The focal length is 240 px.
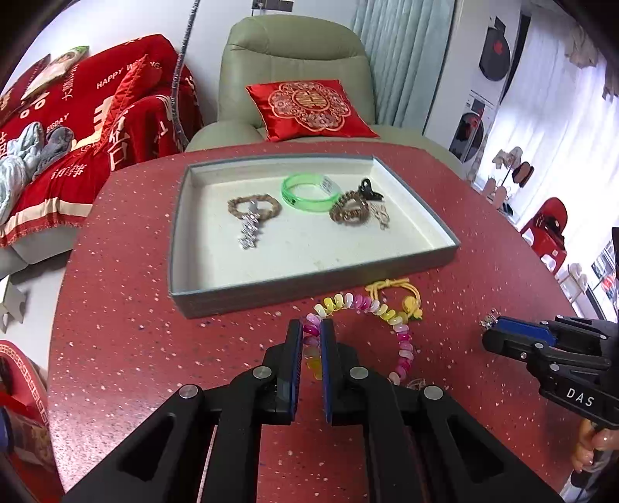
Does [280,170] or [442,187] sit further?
[442,187]

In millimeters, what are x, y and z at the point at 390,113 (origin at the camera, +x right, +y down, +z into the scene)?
(417, -803, 1038)

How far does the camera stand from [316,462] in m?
0.119

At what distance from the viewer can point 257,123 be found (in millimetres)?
884

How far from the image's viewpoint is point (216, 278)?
204 millimetres

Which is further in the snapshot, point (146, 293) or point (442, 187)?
point (442, 187)

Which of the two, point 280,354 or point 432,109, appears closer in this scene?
point 280,354

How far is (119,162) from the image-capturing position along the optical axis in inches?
19.26

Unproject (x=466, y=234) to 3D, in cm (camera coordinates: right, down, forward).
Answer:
(24.2, -4.8, 31.6)

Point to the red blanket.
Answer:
[115, 112]

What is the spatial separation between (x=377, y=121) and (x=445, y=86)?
45.0 centimetres

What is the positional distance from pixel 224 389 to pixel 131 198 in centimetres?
34.2

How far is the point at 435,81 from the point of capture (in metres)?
0.782

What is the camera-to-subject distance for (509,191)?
1.564 metres

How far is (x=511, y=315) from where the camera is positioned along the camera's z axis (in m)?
0.221

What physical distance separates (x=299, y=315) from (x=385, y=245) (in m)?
0.131

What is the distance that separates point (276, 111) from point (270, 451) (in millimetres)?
884

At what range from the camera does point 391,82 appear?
3.066 feet
